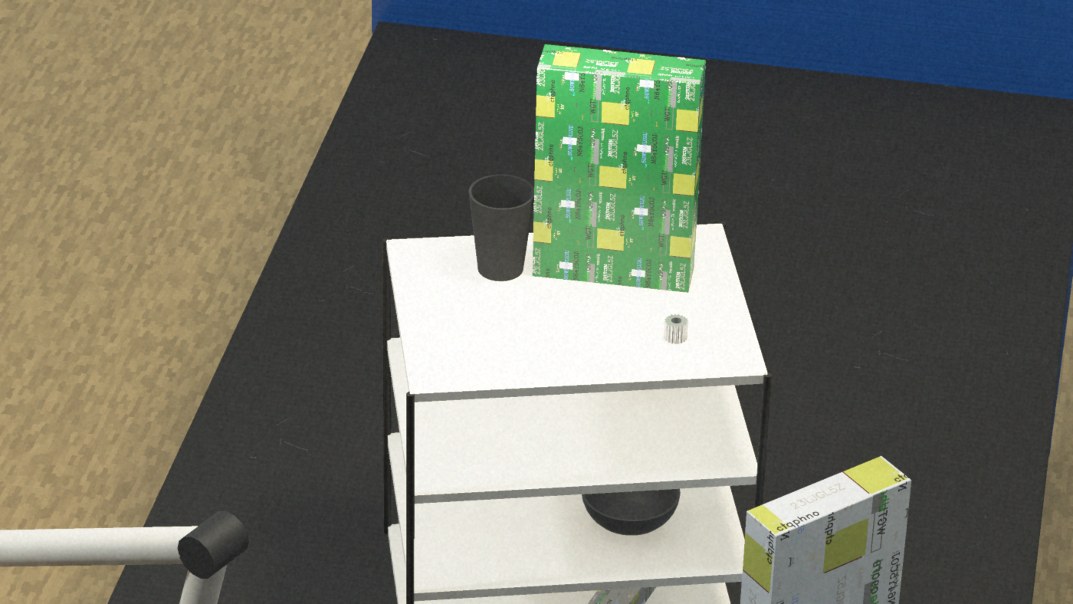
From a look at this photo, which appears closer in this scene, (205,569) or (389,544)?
(205,569)

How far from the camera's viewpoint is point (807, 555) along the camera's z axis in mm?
3885

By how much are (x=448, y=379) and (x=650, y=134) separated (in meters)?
0.356

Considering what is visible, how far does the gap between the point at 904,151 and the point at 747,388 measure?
26.13 inches

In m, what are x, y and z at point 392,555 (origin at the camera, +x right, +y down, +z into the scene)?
(-0.178, 0.312, 4.244)

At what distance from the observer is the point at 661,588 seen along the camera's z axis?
420.2 cm

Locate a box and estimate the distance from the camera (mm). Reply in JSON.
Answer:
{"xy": [617, 167], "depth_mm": 3899}

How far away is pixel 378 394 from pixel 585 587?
2.141 feet

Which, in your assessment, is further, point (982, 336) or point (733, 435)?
point (982, 336)

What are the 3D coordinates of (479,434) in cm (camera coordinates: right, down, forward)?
(-6.6, 15.3, 398.0)

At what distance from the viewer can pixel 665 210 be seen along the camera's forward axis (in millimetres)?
3920

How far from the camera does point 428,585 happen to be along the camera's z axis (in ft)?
13.036

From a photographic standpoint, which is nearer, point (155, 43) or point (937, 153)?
point (937, 153)

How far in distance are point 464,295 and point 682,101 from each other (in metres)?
0.351

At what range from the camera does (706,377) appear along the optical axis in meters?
3.839

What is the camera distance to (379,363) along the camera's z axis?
4.603m

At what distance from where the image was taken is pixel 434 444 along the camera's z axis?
3.961 meters

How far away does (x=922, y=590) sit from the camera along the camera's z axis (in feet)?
13.870
